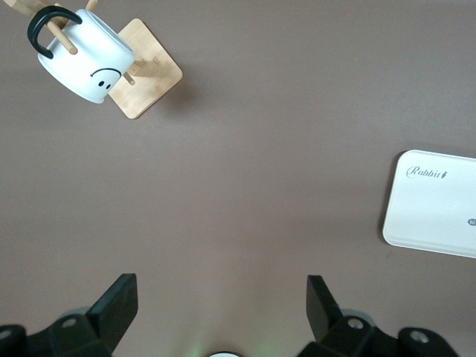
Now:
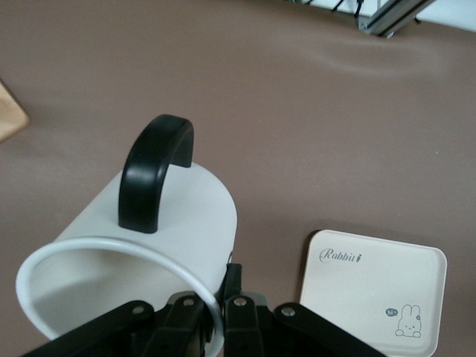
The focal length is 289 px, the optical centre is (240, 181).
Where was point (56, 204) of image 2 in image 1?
[204, 135]
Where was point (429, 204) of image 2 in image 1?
out of view
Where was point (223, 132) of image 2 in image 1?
[323, 72]
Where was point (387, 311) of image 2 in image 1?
[470, 221]
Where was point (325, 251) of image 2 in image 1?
[412, 168]
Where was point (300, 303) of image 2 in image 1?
[388, 209]
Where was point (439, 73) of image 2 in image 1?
out of view
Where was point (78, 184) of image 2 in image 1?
[217, 120]
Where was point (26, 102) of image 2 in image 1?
[179, 62]
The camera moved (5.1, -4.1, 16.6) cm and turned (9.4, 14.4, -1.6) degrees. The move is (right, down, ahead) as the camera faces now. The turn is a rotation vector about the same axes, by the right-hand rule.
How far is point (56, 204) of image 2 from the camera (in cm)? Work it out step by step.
In image 1: (204, 135)
Lens distortion: small
With the camera's turn undone = (204, 135) rotated by (-9.4, -14.4, 1.6) degrees = (128, 180)
Parallax in x = 128 - 56 = 72 px
Pixels from centre = 128 - 240 = -112 px
Depth = (focal length · move right - pixels from centre · move ahead) / parallax = (289 · 5.1 - (-112) · 16.6) / 72 = (1473.9 - (-1859.2)) / 72 = 3333.1 / 72 = 46.3 cm
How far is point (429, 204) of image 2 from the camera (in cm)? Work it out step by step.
In image 1: out of view, so can't triangulate
Depth ≈ 59.4 cm
